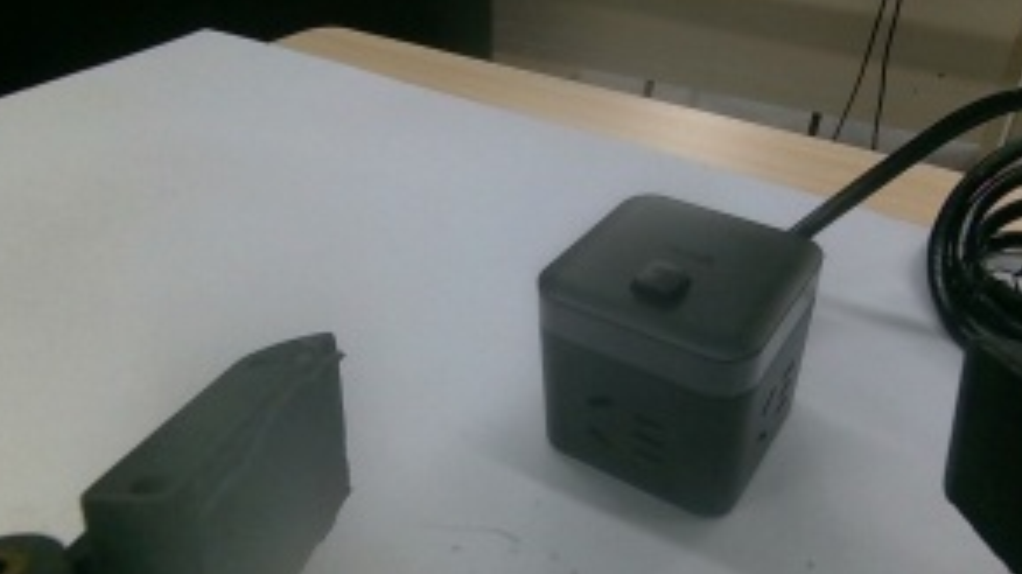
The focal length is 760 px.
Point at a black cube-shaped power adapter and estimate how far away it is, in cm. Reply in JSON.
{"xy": [677, 292], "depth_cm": 18.1}
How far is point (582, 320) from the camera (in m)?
0.184
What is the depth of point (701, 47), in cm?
144.2
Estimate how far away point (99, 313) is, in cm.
27.8
